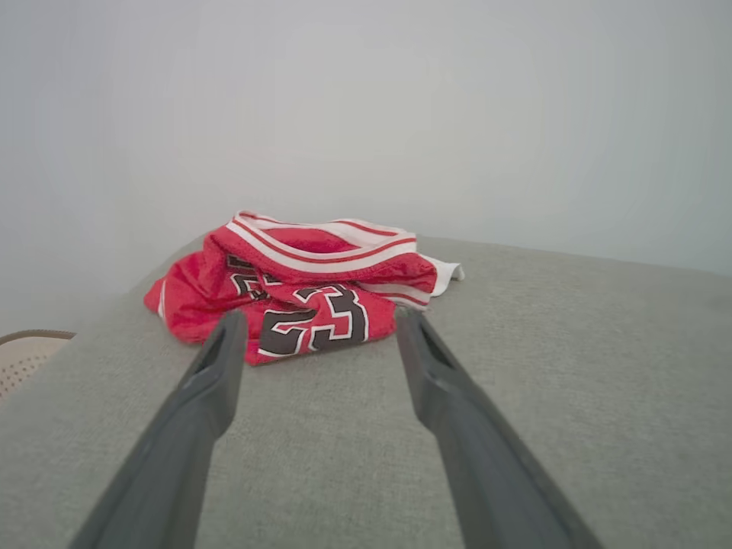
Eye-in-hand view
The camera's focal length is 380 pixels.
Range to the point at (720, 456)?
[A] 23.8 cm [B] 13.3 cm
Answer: [A]
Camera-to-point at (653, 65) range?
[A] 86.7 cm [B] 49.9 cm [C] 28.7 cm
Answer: [B]
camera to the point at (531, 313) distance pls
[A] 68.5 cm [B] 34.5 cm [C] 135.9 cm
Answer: [B]
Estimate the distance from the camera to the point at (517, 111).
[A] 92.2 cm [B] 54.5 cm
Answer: [B]
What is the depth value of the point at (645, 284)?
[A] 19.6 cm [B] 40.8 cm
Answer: [B]
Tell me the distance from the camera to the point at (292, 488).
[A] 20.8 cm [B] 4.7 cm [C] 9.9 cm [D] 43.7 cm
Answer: [A]
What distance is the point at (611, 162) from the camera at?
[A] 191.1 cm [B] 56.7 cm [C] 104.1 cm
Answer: [B]
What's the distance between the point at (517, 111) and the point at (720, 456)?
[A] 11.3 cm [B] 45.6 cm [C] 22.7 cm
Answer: [B]
